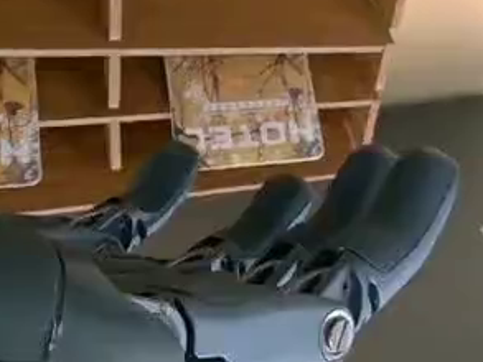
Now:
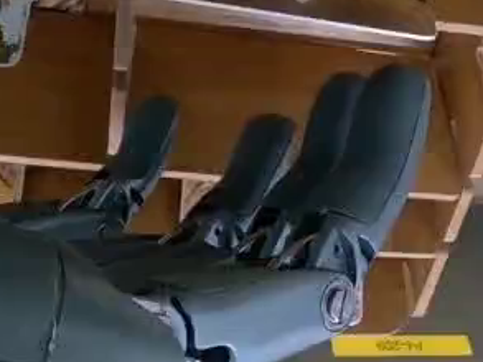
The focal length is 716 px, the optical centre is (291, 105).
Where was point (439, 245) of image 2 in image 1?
[372, 94]
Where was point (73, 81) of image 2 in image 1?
out of view
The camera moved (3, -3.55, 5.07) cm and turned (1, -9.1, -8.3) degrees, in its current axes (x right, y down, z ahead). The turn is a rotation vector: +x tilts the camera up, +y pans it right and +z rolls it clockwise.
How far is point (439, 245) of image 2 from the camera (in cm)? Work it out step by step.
Match in image 1: (372, 94)
Lens distortion: small
Corrected for the turn = (372, 94) rotated by (-1, 9.1, 8.3) degrees = (490, 127)
Parallax in y = 127 − 245 = -118 px
Pixels from centre = 127 − 105 = 22 px
Depth = (focal length × move down − pixels from centre × move ahead) ÷ parallax = (716 × (-3.55) − 22 × 5.07) ÷ (-118) = (-2541.8 − 111.54) ÷ (-118) = -2653.34 ÷ (-118) = 22.5 cm
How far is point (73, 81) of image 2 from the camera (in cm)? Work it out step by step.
Match in image 1: out of view, so can't triangulate
Depth ≈ 20.0 cm
